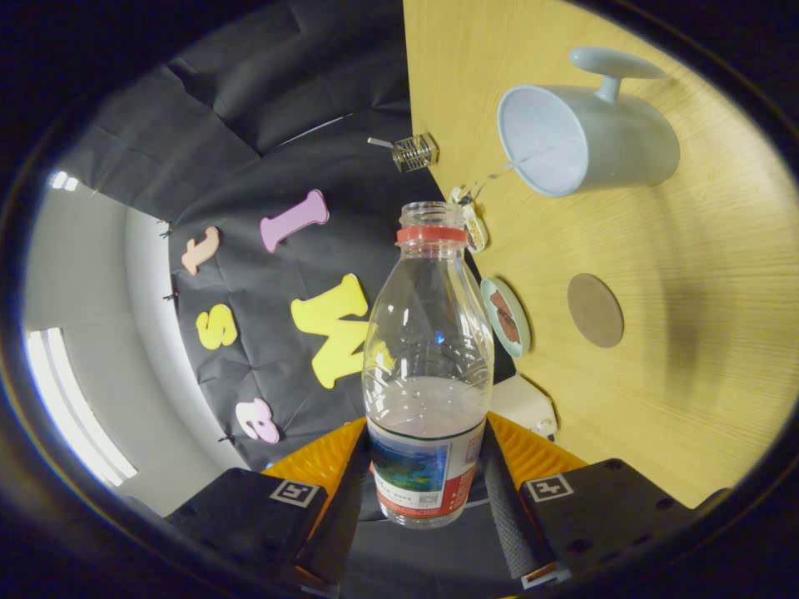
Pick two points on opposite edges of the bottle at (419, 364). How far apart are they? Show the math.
Physical span ≈ 5.4 cm
Edge pixels: (365, 361), (493, 369)
Span in the image = √((493 - 365)² + (369 - 361)²) = 128 px
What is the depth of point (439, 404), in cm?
10.2
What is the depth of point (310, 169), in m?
0.83
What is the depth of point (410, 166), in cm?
59.0
